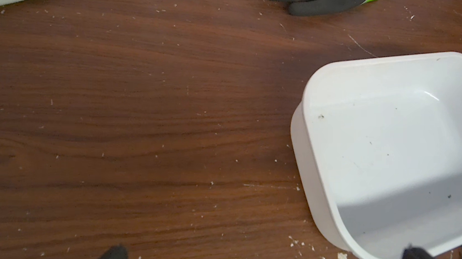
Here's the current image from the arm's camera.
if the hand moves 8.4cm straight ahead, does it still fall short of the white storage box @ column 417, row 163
Yes
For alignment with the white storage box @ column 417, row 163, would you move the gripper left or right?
Right
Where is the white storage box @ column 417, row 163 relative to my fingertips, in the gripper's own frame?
17.7cm to the right, 12.1cm down, 18.8cm forward
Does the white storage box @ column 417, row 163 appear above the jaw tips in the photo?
Yes
